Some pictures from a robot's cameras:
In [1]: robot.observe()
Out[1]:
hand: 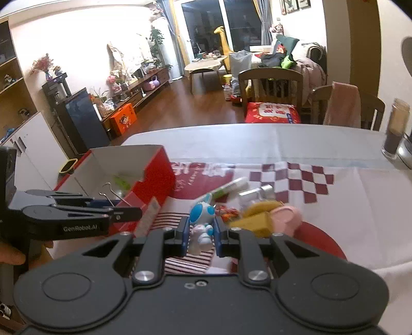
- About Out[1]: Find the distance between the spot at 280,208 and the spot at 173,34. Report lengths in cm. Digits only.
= 500
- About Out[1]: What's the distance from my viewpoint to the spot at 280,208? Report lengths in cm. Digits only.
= 32
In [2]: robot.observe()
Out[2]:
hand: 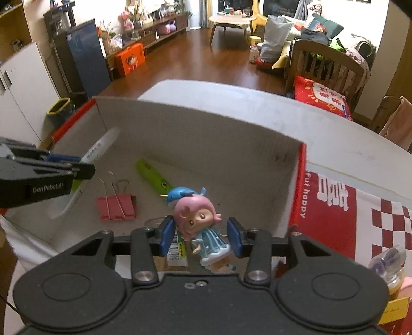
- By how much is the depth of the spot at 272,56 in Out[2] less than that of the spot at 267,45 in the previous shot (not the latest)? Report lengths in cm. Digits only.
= 161
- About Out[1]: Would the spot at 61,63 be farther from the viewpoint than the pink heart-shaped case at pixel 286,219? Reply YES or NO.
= YES
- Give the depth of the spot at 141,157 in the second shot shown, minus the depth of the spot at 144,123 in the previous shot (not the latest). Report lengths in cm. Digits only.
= -242
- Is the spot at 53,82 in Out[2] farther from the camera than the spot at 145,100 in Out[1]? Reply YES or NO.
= NO
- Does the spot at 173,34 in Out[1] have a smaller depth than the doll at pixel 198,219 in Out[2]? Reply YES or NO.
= NO
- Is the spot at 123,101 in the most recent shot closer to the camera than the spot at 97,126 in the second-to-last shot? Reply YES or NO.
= YES
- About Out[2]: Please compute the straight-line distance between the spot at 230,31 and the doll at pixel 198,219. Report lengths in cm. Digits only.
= 435
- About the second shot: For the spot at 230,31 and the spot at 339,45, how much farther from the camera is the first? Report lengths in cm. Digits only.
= 214
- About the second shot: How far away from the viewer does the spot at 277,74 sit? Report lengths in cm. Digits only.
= 196
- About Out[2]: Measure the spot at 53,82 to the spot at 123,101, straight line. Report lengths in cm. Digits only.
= 204
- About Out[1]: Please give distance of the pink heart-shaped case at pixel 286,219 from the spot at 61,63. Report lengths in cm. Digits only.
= 291
